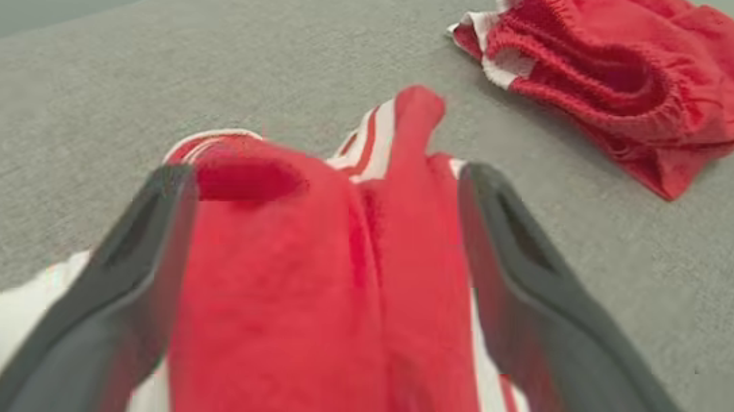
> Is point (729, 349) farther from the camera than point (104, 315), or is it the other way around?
Point (729, 349)
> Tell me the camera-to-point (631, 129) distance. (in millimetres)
312 millimeters
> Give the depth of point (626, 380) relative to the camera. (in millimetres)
74 millimeters
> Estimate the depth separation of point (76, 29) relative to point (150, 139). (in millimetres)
62 millimeters
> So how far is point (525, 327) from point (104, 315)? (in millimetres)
50 millimeters
